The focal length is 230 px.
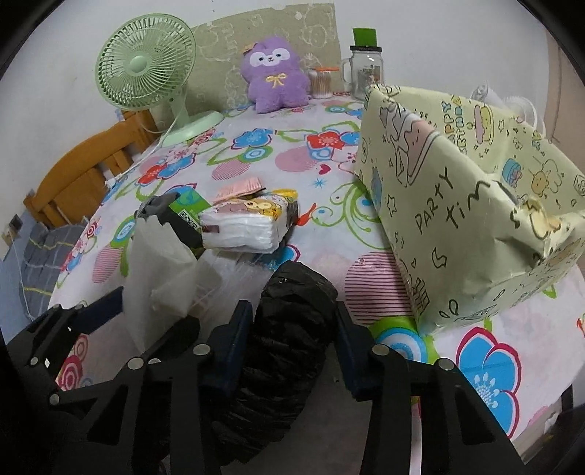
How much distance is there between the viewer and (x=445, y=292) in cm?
7.8

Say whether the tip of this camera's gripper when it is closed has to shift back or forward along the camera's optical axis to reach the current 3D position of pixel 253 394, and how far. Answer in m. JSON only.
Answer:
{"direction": "back", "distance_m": 0.040}

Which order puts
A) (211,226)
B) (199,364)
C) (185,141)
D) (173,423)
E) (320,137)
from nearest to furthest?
(173,423) < (199,364) < (211,226) < (320,137) < (185,141)

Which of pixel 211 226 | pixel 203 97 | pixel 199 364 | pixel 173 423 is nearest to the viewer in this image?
pixel 173 423

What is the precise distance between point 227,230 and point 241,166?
6.82 inches

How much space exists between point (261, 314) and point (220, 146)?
1.080ft

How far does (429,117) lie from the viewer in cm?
14.0

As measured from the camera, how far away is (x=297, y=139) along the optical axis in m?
0.301

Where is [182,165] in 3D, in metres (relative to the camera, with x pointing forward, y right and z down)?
(0.324, -0.180, -0.141)

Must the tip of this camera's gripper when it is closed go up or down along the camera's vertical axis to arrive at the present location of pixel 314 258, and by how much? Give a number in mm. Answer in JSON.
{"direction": "up", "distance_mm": 30}

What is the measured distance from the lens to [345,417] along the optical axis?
0.094 m

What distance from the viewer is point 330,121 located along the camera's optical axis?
33.9cm

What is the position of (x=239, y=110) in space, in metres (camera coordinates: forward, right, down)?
(0.492, -0.133, -0.361)

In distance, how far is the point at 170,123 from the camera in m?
0.532

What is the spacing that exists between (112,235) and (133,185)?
134 millimetres

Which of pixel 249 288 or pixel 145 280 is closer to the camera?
pixel 145 280

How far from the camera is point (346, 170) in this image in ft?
0.764

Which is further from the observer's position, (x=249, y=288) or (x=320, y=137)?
(x=320, y=137)

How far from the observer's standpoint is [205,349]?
0.247 feet

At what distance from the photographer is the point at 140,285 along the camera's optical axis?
0.338 feet

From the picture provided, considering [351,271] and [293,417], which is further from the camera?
[351,271]

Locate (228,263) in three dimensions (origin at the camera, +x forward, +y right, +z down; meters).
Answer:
(0.171, -0.048, 0.011)

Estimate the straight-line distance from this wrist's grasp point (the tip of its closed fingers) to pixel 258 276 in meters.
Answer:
0.044

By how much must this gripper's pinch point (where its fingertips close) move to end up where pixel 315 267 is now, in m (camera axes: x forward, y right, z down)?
(0.030, 0.017, -0.024)

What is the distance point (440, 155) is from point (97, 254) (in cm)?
35.6

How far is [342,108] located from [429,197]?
16.05 inches

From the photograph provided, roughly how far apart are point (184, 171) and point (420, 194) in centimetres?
32.7
